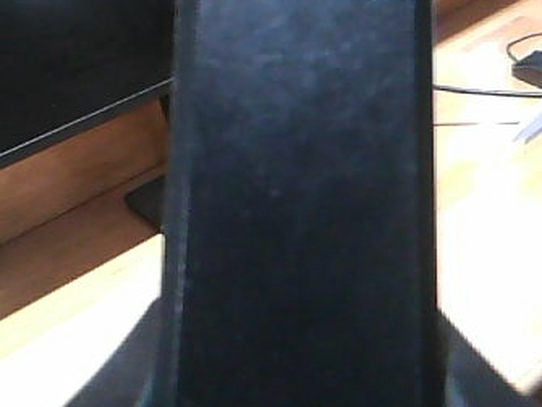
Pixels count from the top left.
Operator: At what distance from the camera does the surface at (156, 76) appear?
Robot: Looks like 73.4 centimetres.
Operator: I want the one farther from the camera, the surface at (461, 246) or the surface at (165, 306).
Robot: Looks like the surface at (461, 246).
Operator: Would you say the surface at (201, 102) sits under 20 centimetres away from the camera?
Robot: Yes.
Operator: Work out which of the surface at (500, 286) and the surface at (292, 268) is closer to the camera.
Robot: That would be the surface at (292, 268).
Operator: I want to know how far the surface at (285, 34) is from the camera.
Robot: Looks like 9.0 centimetres.
Operator: If you measured straight from the surface at (461, 246) to the surface at (500, 286) with a ruler, what would you get?
Robot: Just about 6.1 centimetres.
